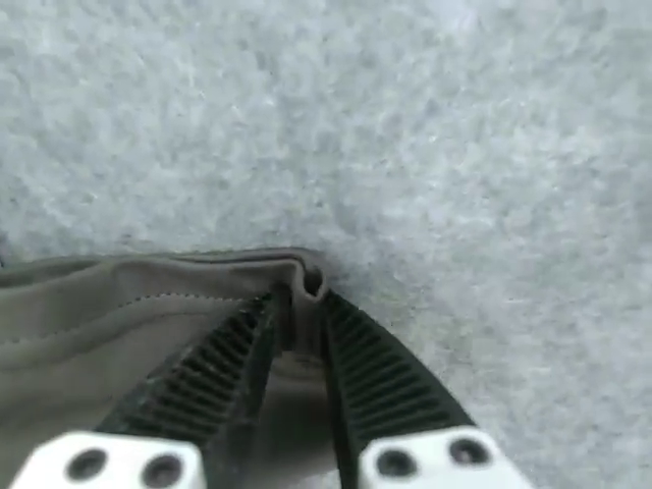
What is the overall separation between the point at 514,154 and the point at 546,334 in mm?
52

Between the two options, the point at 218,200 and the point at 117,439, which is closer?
the point at 117,439

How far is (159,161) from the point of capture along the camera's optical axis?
0.332 ft

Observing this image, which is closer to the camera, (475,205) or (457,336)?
(475,205)

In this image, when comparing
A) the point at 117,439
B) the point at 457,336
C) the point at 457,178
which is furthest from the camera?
the point at 457,336

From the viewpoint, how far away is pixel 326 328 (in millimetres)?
113

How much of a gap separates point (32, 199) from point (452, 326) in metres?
0.108

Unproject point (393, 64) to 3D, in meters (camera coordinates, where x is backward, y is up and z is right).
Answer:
(-0.087, 0.033, 0.014)

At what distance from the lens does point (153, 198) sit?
0.106 meters

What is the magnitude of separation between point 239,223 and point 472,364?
0.074 m

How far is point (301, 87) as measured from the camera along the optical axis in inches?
3.56

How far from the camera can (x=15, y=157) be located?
10.3 cm

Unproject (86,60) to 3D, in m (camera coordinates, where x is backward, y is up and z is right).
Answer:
(-0.091, 0.035, -0.046)

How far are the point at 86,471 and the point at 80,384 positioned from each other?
6.2cm

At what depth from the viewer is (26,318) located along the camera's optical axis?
118 mm

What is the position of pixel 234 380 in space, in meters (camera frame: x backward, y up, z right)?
(-0.096, -0.029, -0.018)

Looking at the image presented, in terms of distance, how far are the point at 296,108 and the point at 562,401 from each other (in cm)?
11.2

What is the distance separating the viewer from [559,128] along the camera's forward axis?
9.2 cm

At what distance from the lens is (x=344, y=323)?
0.370 ft

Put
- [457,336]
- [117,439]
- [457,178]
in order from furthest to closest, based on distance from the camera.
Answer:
[457,336], [457,178], [117,439]

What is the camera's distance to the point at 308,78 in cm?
9.0

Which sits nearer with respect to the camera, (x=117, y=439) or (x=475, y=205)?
(x=117, y=439)

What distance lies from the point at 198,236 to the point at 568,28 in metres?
0.087
